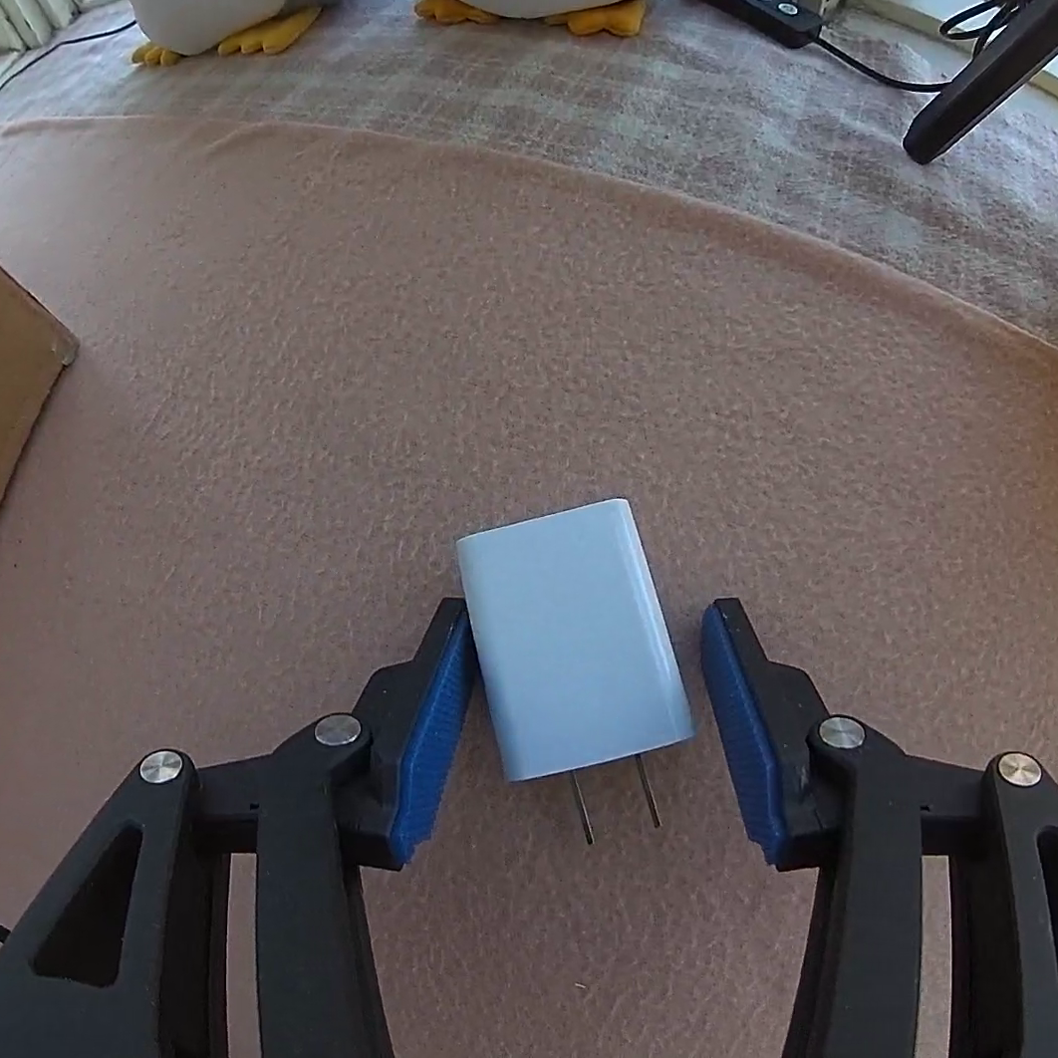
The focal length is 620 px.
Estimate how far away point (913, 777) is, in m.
0.065
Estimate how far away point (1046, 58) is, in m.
0.126
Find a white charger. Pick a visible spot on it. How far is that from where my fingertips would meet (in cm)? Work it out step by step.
Where the fingertips would meet: pixel (592, 626), depth ≈ 12.9 cm
White charger: pixel (565, 615), depth ≈ 10.6 cm
Forward = object depth − fingertip depth = 10.6 − 12.9 = -2.3 cm
Right of the fingertips ≈ -0.5 cm
Down from the fingertips ≈ -0.9 cm
Distance = √(forward² + right² + down²) = √((-2.3)² + (-0.5)² + (-0.9)²) = 2.5 cm
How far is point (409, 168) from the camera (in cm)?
17.8
